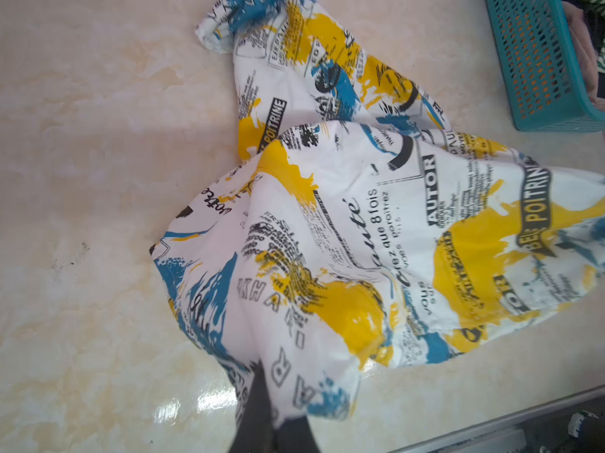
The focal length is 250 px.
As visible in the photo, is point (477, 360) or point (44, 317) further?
point (477, 360)

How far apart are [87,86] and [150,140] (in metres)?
0.10

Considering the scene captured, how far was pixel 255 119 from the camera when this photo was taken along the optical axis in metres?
0.31

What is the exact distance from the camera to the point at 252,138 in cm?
30.9

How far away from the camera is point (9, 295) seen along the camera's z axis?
9.09 inches

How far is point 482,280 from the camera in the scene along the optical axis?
0.24m

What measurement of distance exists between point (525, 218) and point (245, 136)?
0.28m

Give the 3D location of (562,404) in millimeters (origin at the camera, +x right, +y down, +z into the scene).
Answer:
(402, 259, 448)

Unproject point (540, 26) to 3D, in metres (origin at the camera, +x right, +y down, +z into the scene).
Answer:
(0.371, -0.295, 0.448)

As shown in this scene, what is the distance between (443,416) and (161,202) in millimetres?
468

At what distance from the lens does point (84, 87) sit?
0.926 ft

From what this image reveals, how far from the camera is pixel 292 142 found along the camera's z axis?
0.21 metres

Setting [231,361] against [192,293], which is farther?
[192,293]

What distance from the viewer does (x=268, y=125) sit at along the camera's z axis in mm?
307

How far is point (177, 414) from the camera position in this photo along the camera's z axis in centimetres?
26.9

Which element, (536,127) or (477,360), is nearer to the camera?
(477,360)

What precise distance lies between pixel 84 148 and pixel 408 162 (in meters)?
0.35
